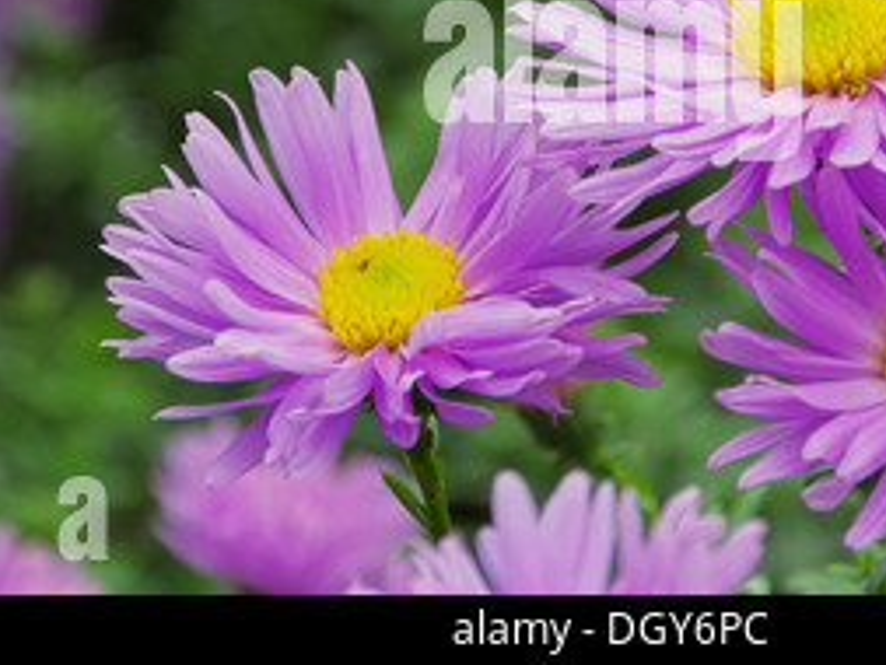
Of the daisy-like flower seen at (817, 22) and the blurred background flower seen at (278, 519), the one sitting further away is the blurred background flower.
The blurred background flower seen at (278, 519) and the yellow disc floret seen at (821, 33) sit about 8 cm from each other.
